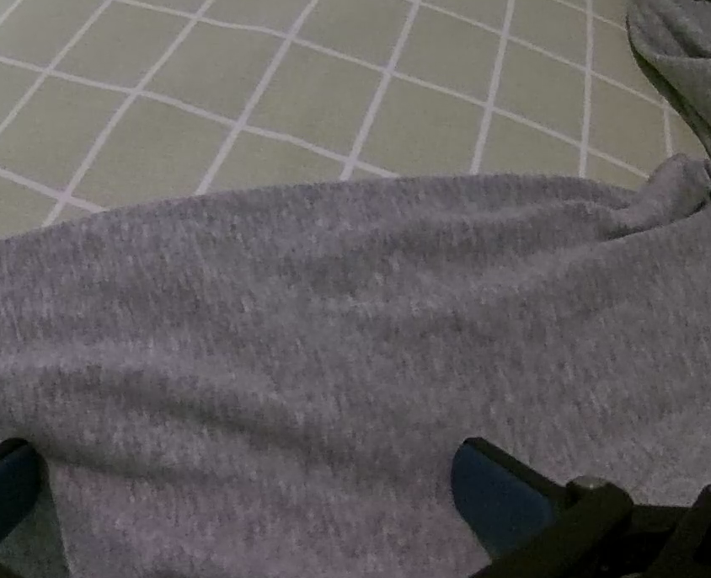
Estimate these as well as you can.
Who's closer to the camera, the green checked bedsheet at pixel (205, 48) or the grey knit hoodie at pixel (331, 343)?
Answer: The grey knit hoodie
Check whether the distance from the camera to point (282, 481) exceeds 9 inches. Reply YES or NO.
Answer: NO
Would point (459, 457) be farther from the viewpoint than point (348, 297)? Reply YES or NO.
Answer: NO
